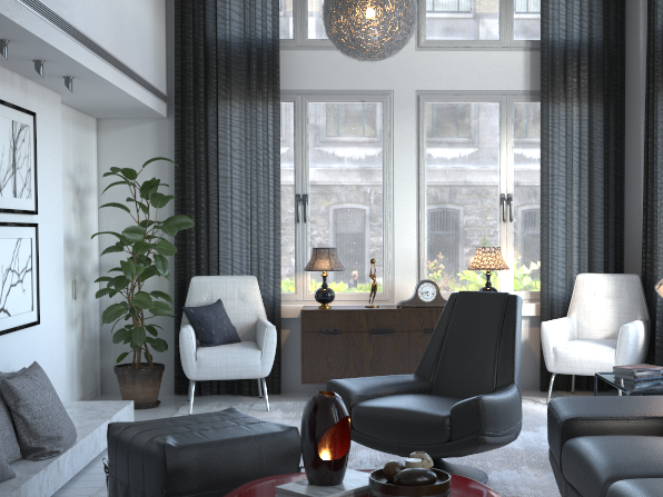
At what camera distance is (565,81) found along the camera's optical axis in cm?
666

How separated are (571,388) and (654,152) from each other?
66.6 inches

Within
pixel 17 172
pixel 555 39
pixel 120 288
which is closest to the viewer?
pixel 17 172

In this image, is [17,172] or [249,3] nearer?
[17,172]

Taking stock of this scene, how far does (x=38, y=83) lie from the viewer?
530 cm

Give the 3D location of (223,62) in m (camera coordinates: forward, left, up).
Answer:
(6.71, 0.72, 1.24)

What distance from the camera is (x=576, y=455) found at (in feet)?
11.0

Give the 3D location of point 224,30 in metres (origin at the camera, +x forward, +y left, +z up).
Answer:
(6.71, 0.71, 1.46)

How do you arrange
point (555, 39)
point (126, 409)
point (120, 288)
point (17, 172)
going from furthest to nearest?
1. point (555, 39)
2. point (120, 288)
3. point (126, 409)
4. point (17, 172)

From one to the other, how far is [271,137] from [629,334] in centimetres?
269

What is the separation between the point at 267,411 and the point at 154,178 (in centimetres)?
170

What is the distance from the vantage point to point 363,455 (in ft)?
15.8

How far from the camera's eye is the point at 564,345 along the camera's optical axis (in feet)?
20.1

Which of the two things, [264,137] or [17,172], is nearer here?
[17,172]

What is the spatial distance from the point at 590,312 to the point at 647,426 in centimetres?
295

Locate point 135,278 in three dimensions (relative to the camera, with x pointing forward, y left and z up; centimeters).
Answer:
(609, 119, -18)

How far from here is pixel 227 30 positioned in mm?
6726

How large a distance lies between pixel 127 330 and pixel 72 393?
502 mm

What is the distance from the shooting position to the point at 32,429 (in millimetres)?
4221

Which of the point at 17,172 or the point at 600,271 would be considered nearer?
the point at 17,172

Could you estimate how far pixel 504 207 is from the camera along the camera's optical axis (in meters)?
6.74

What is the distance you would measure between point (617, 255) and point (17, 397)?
4.17 meters

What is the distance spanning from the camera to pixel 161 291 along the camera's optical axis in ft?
21.1
